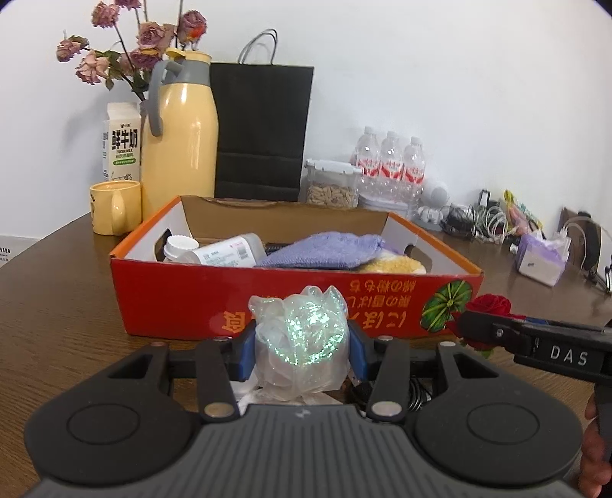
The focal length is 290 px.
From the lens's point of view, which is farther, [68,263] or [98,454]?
[68,263]

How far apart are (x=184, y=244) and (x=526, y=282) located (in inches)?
23.26

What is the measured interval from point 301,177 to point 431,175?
37.9cm

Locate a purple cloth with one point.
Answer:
(325,249)

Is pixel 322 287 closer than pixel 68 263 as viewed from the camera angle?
Yes

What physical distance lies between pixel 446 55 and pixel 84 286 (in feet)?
3.086

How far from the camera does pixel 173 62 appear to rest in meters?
0.339

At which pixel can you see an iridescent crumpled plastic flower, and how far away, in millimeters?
[302, 337], 127 millimeters

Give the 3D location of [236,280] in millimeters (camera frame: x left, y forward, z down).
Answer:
(47, 194, 17)

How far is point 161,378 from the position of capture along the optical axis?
72 mm

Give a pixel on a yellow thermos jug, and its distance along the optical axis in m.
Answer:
[180, 142], 0.404 m

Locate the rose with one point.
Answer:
(490, 307)

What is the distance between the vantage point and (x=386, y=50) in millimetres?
577

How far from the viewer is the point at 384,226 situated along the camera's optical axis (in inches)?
17.70

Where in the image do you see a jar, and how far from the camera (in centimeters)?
[331, 188], 58.0 centimeters

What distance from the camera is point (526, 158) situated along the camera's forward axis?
2.310 feet

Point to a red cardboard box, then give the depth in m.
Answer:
[184, 303], 0.196 m

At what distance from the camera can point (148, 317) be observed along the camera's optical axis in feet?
0.646

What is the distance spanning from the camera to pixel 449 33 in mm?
552

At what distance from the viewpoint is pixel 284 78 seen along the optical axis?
0.503m

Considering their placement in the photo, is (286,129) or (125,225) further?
(286,129)

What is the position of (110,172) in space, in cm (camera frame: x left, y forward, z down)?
(38.9, 46.0, -16.8)

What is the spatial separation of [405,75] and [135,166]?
0.688 m
